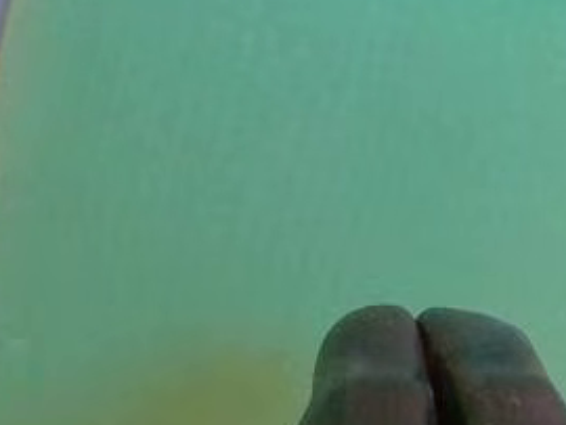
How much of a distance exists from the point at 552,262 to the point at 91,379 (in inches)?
3.63

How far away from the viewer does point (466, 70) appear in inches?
6.10

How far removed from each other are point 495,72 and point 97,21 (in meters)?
0.070

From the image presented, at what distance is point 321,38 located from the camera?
0.481ft

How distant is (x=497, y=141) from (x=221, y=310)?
2.38 inches

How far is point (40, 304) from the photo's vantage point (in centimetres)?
14.7

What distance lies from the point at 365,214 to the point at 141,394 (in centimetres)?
5.2

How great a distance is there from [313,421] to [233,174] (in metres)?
0.081

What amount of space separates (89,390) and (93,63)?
0.185ft

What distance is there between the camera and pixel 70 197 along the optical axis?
0.143m

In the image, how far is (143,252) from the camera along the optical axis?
0.486 ft

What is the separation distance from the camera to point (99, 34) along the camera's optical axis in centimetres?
13.8

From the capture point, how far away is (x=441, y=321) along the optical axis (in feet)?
0.299

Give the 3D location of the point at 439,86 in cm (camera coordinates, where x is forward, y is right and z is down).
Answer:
(15.4, 2.8, -2.3)

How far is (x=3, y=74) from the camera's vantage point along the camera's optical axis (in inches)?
5.37

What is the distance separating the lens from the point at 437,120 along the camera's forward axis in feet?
0.512

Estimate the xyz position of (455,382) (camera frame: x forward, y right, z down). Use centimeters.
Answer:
(7.6, 1.6, 1.5)

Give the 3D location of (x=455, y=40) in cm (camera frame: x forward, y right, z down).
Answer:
(15.3, 3.1, -3.1)
